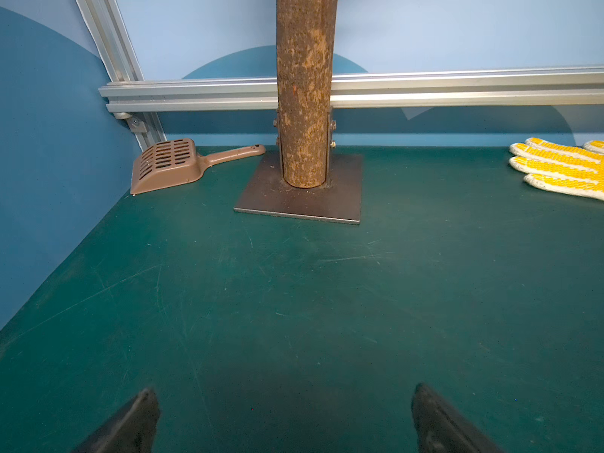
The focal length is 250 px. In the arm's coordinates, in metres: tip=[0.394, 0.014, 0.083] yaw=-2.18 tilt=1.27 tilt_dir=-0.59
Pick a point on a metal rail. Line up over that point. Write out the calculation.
Metal rail: pixel (522, 82)
Going straight down, the gripper lands at: (294, 429)
Error right in the picture ≈ 0.278 m
Error up in the picture ≈ 0.299 m
Picture right, in the arm's axes = (cos(yaw), sin(yaw)) = (cos(-2.18), sin(-2.18)) = (-0.572, -0.820)
Picture up, in the arm's axes = (-sin(yaw), cos(yaw)) = (0.820, -0.572)
Move = error right * picture right + error up * picture up = 0.278 * (-0.572, -0.820) + 0.299 * (0.820, -0.572) = (0.086, -0.399) m
New position = tip + move = (0.394, 0.014) + (0.086, -0.399) = (0.480, -0.385) m
Distance to move = sqrt(0.086^2 + (-0.399)^2) = 0.408 m
Already lined up (within 0.02 m)? 0.408 >= 0.02, so no
